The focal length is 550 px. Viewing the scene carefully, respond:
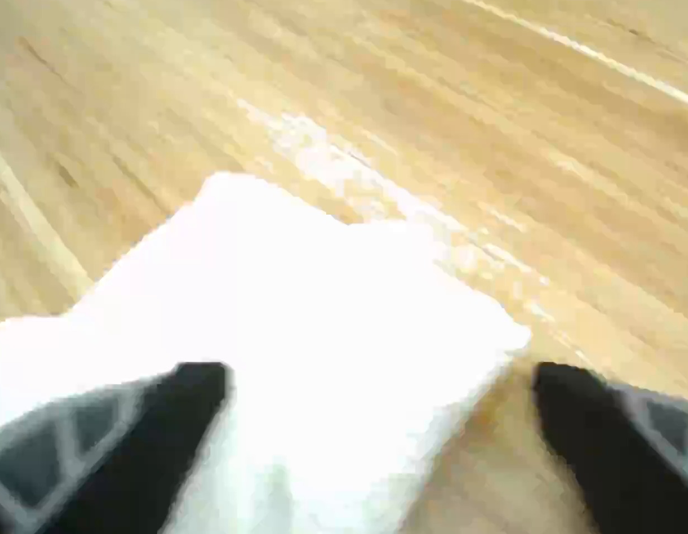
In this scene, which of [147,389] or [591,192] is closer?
[147,389]

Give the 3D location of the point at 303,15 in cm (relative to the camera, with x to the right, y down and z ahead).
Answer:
(-1.9, -11.0, 23.0)

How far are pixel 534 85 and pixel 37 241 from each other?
6.93 inches

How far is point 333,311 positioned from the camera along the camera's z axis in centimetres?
12.3

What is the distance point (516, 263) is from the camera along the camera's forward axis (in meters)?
0.143

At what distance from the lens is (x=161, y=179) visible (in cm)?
17.1

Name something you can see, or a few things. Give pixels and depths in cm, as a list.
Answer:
- white folded tissue (293, 337): 12.0 cm

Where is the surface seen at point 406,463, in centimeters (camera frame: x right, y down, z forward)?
(1.2, 3.8, 10.5)

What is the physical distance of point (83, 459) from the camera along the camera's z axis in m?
0.077

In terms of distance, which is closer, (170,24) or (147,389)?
(147,389)

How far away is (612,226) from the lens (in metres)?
0.149

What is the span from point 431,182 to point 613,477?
0.101 metres

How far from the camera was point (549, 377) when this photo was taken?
0.109m

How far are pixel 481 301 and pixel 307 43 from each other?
0.461ft

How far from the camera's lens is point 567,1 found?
230mm

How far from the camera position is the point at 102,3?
0.250 m

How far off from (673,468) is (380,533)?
5.4 cm

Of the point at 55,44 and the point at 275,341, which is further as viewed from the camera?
the point at 55,44
